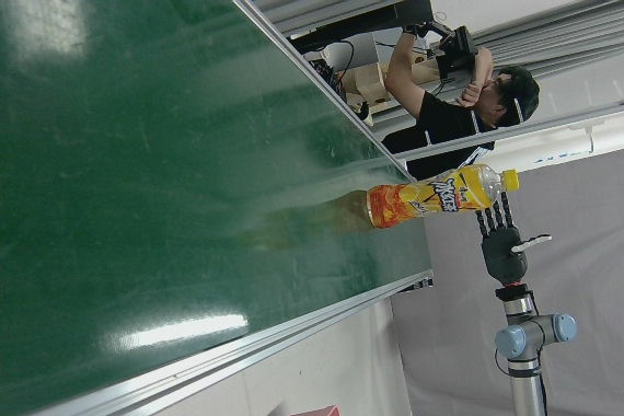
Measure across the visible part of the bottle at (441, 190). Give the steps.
Physical size ≈ 5.6 cm
Opposite edges: (439, 176), (446, 211)
Size in pixels = √((446 − 439)² + (211 − 176)²) = 36 px
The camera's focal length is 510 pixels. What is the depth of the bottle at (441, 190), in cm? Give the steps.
Depth = focal length × physical size / size in pixels = 510 × 5.6 / 36 = 79.3 cm
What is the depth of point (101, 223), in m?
0.20
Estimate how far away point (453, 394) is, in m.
1.75
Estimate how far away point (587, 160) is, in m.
1.61
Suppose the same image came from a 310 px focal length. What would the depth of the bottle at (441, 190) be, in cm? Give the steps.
Depth = focal length × physical size / size in pixels = 310 × 5.6 / 36 = 48.2 cm
